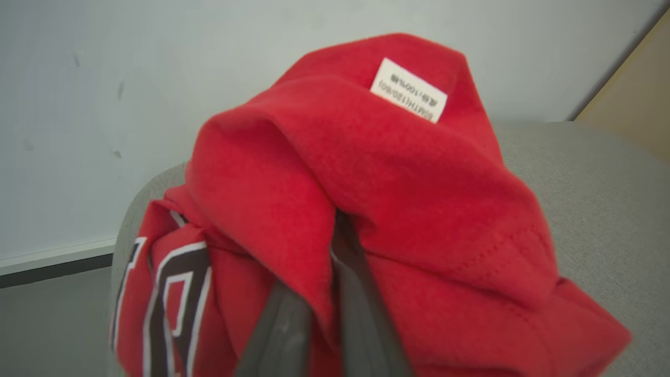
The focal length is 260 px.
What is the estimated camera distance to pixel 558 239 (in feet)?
0.74

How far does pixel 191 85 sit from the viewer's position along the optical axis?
30.9 cm

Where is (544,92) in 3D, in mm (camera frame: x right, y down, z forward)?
(474, -265, 556)

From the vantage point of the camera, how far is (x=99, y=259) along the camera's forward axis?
1.443ft

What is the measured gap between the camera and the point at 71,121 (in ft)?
0.94

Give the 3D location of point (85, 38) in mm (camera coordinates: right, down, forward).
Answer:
(-258, -175, 239)

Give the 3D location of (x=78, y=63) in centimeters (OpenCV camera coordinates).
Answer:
(-27.7, -15.6, 25.1)

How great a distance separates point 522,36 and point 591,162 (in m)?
0.24

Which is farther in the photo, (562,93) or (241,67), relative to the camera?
(562,93)

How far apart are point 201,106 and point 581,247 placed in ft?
1.49

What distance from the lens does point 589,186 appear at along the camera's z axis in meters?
0.31

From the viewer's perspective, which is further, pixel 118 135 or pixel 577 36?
pixel 577 36

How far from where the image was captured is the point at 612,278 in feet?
0.67

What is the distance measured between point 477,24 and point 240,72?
0.36m

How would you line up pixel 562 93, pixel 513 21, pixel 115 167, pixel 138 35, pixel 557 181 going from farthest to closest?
pixel 562 93, pixel 513 21, pixel 115 167, pixel 557 181, pixel 138 35

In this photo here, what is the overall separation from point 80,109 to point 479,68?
59.5 cm

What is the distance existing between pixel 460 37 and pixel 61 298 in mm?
786

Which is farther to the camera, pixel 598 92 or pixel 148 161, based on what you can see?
pixel 598 92

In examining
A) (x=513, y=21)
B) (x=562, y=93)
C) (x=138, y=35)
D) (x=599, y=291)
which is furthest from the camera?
(x=562, y=93)

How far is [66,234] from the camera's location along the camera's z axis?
0.39 m

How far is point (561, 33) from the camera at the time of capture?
17.52 inches

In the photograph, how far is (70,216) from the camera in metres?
0.37

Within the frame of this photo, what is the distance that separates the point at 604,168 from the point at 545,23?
272 mm
